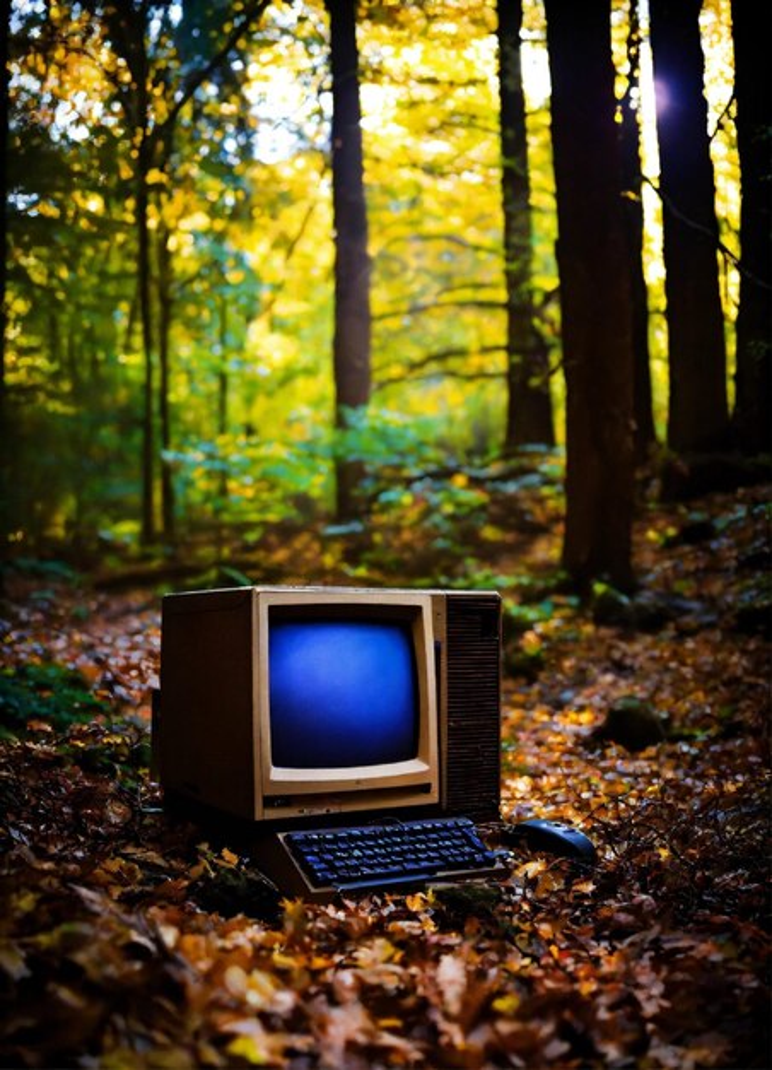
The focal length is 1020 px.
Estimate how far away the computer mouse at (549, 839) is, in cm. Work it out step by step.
Opposite edges: (501, 829), (596, 850)
Physical size ≈ 33.5 cm
Size in pixels = sqrt((596 - 501)^2 + (850 - 829)^2) = 97 px
Distance from the camera = focal length * physical size / size in pixels = 1020 * 33.5 / 97 = 352.3 cm
